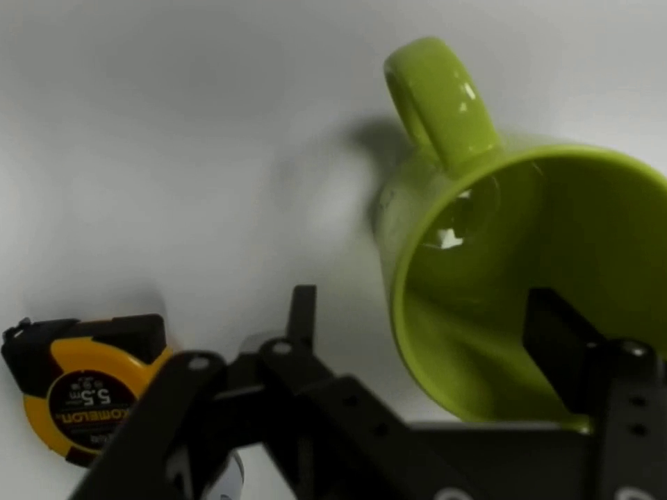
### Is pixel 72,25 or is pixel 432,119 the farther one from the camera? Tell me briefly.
Looks like pixel 72,25.

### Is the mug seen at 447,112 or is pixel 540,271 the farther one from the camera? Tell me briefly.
Looks like pixel 540,271.

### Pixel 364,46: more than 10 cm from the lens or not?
yes

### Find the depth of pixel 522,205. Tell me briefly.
Close to 22.1 cm.

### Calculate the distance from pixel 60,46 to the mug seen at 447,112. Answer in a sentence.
My estimate is 16.4 cm.

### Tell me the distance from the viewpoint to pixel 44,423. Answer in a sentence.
I'd estimate 22.8 cm.

